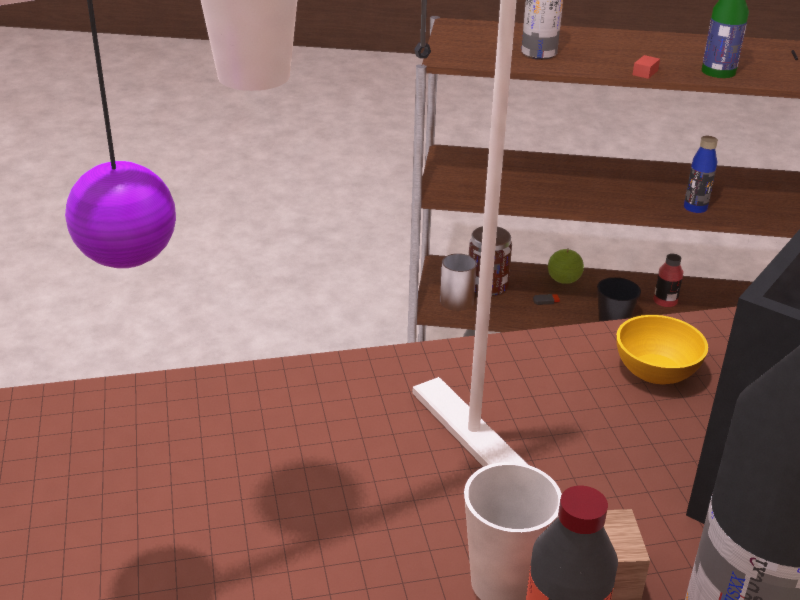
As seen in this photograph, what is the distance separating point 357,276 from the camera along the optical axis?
9.162 ft

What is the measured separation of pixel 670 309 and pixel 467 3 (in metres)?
2.17

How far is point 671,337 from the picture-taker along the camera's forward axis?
3.480 ft

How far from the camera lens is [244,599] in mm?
799

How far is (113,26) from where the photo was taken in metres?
4.24

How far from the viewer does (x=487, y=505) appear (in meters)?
0.81

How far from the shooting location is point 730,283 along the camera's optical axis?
2280mm

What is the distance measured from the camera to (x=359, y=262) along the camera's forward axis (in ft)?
9.35

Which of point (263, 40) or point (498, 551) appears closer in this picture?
point (263, 40)

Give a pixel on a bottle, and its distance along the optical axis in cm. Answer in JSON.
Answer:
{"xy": [574, 551], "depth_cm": 66.6}

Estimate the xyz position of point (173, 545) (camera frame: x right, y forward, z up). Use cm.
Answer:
(-18.2, 84.2, -19.7)

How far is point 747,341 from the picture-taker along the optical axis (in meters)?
0.77

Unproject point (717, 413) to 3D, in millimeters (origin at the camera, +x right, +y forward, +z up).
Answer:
(247, 816, -88)

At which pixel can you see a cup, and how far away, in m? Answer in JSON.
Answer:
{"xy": [512, 508], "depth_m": 0.811}

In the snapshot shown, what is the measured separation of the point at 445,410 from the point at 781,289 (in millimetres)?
319

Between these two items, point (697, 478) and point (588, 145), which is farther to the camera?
point (588, 145)

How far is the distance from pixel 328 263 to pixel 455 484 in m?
1.97

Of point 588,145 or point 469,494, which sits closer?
point 469,494

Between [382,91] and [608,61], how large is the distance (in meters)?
2.02
